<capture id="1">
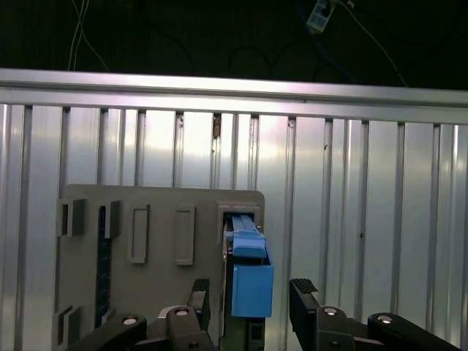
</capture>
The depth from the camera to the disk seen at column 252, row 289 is 14.8 centimeters.
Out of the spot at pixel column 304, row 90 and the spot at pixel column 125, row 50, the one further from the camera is the spot at pixel column 125, row 50.
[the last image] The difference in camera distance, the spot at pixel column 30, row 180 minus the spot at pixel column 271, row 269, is 15.5 centimeters.
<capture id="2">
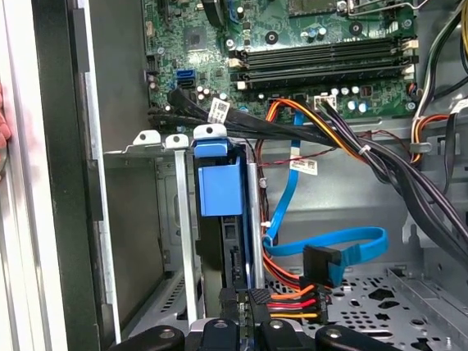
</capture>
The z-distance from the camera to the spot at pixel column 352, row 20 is 29.5 centimeters.
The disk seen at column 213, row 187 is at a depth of 17.1 centimeters.
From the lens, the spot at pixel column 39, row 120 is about 34.3 centimeters away.
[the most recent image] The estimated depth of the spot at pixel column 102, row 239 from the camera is 16.7 centimeters.
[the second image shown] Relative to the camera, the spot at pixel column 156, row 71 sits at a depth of 30.6 centimeters.
